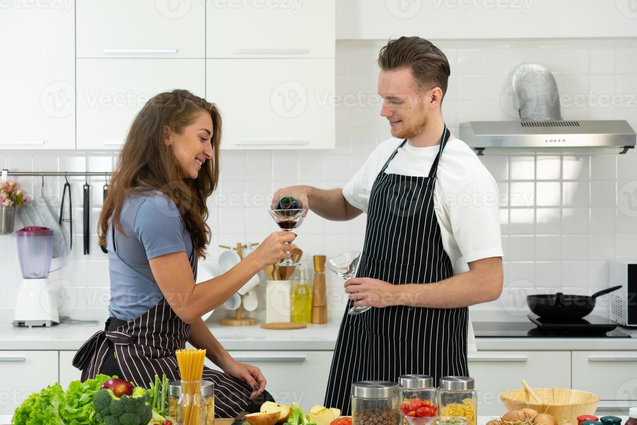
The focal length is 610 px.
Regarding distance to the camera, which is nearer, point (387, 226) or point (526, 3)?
point (387, 226)

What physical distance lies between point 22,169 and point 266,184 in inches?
51.8

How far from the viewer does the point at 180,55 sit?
2.90 metres

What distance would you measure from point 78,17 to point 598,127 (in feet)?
8.28

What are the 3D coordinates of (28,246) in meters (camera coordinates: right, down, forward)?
(-1.49, 0.18, 3.16)

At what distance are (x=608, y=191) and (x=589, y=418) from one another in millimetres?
2155

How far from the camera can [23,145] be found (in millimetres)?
2928

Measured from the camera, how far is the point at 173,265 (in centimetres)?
165

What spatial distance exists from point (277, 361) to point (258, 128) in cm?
109

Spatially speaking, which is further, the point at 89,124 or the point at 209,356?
the point at 89,124

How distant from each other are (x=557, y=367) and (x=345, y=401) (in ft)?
3.95

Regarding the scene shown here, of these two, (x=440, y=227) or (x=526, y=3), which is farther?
(x=526, y=3)

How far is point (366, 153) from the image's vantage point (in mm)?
3320

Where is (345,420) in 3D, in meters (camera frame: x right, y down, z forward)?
(0.06, 0.48, 1.41)

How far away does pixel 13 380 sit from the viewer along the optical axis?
271cm

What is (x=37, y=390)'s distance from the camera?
8.83 feet

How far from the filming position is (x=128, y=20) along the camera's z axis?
290 centimetres

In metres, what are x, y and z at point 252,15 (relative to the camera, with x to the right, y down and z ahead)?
(-0.31, -0.93, 2.91)

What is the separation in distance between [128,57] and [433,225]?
1.78m

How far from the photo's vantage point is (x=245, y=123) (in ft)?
9.62

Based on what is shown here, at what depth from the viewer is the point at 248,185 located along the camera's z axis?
10.9ft
